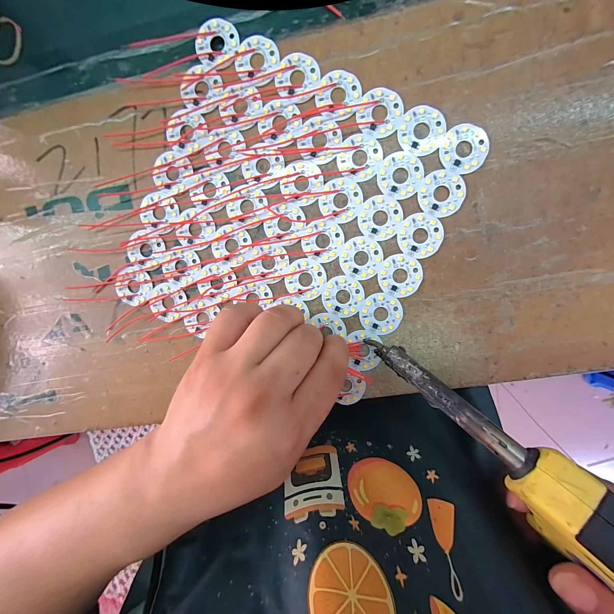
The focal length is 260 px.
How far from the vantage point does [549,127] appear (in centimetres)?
17.1

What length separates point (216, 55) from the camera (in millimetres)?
184

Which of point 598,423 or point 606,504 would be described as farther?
point 598,423

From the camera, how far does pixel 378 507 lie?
175 millimetres

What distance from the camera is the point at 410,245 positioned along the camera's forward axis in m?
0.187

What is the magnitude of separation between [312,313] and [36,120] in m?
0.260

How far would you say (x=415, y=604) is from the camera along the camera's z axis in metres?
0.138

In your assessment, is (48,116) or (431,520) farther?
(48,116)

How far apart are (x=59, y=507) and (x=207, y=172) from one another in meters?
0.229

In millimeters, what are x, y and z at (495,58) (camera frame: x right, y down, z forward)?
(120, -159, 168)

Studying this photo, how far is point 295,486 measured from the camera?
186 mm

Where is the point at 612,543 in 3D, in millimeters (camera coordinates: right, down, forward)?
(125, 97, 108)

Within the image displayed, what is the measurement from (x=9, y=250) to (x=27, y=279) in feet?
0.090

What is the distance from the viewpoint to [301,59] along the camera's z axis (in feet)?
0.587

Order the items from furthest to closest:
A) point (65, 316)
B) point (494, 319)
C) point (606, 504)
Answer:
point (65, 316)
point (494, 319)
point (606, 504)

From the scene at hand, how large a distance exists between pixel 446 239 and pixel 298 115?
13.5 centimetres

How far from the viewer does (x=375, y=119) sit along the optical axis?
7.05 inches

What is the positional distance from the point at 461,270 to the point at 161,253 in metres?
0.224

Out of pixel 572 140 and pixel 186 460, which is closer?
pixel 186 460

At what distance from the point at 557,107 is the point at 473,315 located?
142 mm

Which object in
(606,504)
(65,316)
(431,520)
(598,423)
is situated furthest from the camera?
(598,423)

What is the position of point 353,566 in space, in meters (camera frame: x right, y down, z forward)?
(0.025, 0.141, 0.143)

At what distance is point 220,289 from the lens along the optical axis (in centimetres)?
20.4
